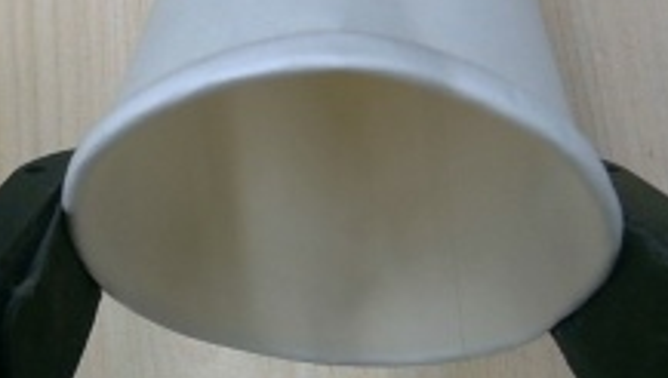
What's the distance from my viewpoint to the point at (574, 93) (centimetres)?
Roughly 18.3cm.
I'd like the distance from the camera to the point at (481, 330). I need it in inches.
The camera is 3.3in from the point at (481, 330).
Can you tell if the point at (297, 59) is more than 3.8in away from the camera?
nope
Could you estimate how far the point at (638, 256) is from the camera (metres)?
I'd estimate 0.073m.
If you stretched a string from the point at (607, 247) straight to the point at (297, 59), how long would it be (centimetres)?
About 4.0cm apart.
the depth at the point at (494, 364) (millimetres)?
Somewhere near 180mm.
